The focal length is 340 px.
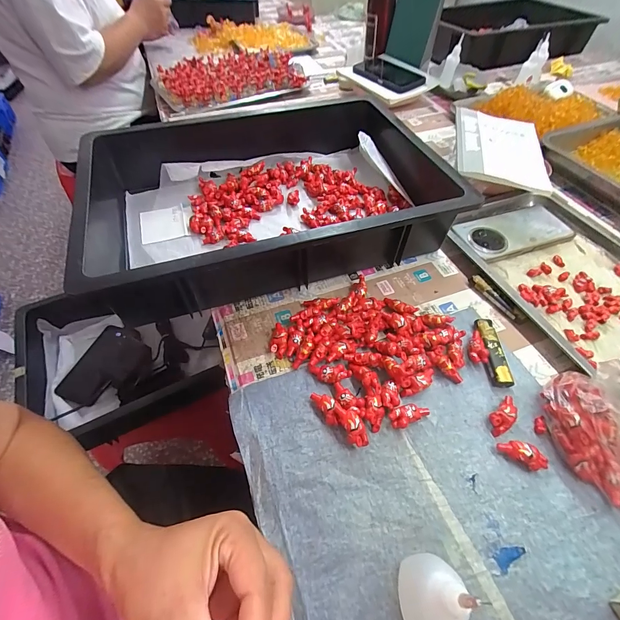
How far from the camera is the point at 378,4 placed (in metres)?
0.753

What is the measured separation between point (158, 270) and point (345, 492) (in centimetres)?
26.3

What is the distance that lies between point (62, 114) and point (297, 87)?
2.195ft

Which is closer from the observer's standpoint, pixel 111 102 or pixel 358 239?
pixel 358 239

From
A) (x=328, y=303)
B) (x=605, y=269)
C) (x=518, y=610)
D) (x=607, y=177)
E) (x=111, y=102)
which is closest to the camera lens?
(x=518, y=610)

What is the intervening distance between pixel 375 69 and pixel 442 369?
0.755 meters

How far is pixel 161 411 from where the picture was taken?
1.871 ft

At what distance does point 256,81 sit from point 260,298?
28.17 inches

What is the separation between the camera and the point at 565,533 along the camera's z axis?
10.62 inches

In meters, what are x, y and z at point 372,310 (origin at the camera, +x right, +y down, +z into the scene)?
(0.073, 0.001, 0.394)

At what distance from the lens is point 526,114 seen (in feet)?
2.065

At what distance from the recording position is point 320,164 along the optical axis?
23.02 inches

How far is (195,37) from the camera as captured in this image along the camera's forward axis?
1.230m

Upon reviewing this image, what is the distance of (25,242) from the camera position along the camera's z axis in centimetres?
161.0

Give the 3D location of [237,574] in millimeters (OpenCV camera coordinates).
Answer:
(-43, 157, 201)

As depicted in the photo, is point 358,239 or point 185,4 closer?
point 358,239

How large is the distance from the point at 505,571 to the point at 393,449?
0.114 meters

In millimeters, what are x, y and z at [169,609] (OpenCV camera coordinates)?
(-79, 168, 189)

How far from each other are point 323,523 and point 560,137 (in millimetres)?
732

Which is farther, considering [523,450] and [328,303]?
[328,303]

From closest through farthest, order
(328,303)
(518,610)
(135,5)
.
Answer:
1. (518,610)
2. (328,303)
3. (135,5)

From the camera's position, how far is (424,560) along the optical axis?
22.6 centimetres

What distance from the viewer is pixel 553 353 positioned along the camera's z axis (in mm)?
370
